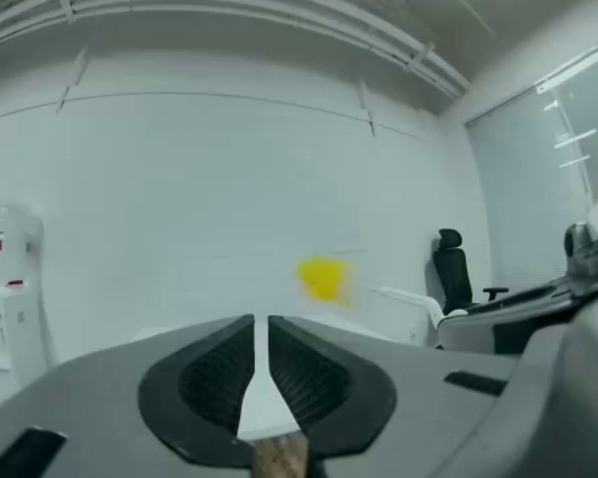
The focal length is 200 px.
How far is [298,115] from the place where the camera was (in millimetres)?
1279

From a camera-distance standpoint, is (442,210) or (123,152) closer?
(123,152)

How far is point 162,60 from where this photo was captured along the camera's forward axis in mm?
904

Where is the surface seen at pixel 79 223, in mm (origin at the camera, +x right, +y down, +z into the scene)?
(-1173, -55, 694)

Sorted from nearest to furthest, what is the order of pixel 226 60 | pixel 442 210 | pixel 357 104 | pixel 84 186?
pixel 84 186, pixel 226 60, pixel 357 104, pixel 442 210

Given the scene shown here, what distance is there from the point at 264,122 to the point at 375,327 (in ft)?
5.197

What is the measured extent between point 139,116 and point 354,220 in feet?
5.103

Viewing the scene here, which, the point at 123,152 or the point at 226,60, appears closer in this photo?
the point at 123,152

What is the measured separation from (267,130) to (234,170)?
0.369 metres

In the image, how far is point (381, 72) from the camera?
5.843 feet

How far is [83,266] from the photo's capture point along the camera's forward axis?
27.44 inches

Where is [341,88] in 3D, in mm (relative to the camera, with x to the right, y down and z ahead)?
(416, -1279, 1494)

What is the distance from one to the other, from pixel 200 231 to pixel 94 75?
1475 millimetres

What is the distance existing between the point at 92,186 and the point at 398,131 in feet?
7.909

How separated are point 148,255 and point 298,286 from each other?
0.844 metres

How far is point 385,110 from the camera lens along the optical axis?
1.675 meters

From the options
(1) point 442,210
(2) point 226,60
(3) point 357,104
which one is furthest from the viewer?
(1) point 442,210

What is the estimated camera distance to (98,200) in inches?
29.35

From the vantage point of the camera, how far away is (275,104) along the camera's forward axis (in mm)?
1218

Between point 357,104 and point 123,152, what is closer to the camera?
point 123,152

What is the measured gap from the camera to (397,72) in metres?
1.918

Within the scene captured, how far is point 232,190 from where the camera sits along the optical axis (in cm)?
106.0

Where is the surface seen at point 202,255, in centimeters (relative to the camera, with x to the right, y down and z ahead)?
(-50.1, 9.5, 97.2)
